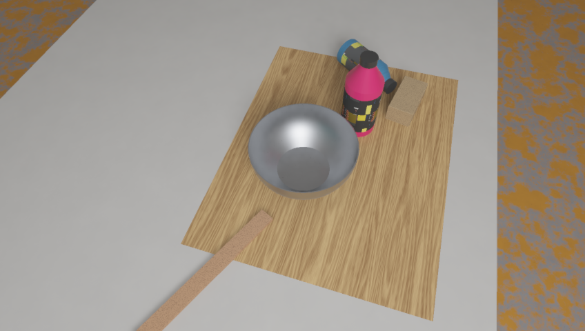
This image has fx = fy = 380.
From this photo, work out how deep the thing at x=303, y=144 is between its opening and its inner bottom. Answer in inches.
3
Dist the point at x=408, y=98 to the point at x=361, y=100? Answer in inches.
6
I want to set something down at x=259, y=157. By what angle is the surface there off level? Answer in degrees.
54
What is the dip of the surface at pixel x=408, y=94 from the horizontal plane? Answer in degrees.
0
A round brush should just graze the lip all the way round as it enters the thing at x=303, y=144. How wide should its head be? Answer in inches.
7
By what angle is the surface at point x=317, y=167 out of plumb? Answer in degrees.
90
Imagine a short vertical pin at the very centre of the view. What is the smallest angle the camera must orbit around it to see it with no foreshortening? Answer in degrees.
56
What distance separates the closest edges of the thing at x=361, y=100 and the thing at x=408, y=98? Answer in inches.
1
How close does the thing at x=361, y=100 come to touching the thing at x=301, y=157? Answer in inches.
1
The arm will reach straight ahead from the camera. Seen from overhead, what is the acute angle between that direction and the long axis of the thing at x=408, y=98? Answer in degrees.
31
